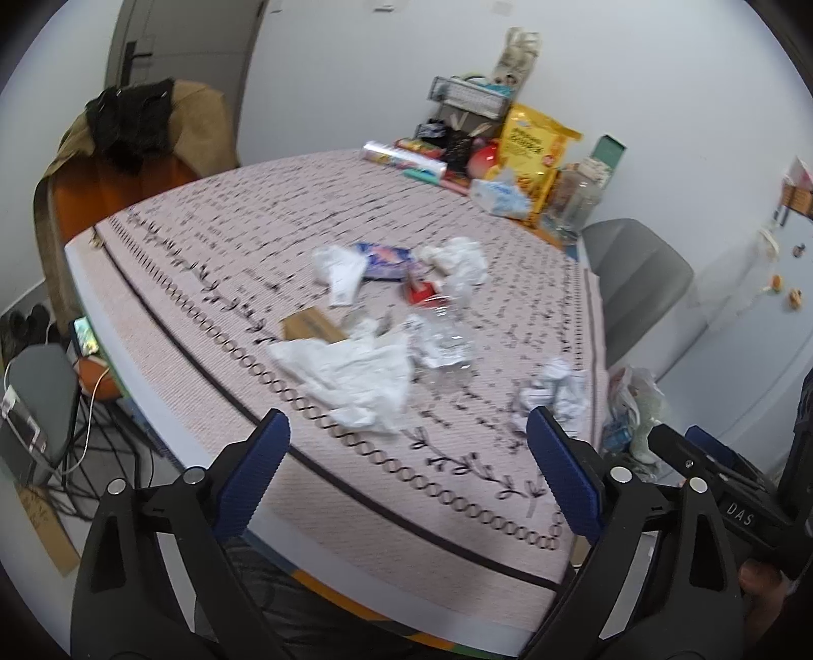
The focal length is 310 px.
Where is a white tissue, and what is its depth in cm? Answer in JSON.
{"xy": [340, 269], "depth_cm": 29.2}
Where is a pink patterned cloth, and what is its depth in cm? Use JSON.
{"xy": [444, 509], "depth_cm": 18.2}
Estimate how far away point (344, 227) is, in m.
0.405
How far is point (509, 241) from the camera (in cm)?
56.3
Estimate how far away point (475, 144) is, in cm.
87.0
